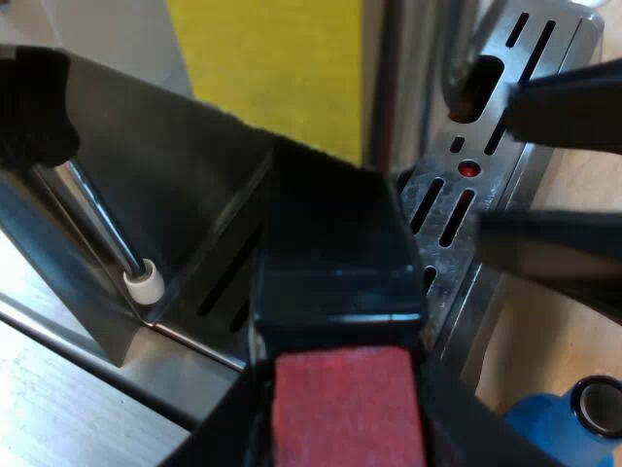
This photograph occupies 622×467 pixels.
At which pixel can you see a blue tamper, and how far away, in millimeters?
(554, 428), 235 millimeters

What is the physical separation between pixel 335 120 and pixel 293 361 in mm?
36

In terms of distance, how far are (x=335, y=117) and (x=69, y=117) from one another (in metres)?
0.129

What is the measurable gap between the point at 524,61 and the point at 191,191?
208mm

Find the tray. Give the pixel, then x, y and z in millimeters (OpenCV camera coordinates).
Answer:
[457,204], at (67, -21, 287)

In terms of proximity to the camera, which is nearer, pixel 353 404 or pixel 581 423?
pixel 353 404

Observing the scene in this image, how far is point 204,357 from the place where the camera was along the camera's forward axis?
0.819 ft

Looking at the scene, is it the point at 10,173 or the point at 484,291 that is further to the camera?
the point at 484,291

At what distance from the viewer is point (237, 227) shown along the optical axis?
0.936ft

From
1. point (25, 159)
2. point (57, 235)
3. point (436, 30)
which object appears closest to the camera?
point (436, 30)

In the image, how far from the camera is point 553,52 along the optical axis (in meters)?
0.343

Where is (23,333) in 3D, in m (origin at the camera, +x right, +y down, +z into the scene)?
(-0.131, 0.038, 0.264)

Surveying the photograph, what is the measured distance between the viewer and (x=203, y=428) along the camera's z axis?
8.3cm

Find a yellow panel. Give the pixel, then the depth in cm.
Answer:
(277, 68), 7.2 cm

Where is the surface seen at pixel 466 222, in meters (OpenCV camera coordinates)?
(0.070, -0.012, 0.281)

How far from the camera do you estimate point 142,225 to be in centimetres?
23.0

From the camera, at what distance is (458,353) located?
24.7 centimetres

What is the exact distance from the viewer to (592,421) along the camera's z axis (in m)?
0.213

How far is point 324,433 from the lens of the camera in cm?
8.2

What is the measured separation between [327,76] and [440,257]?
20.9 cm
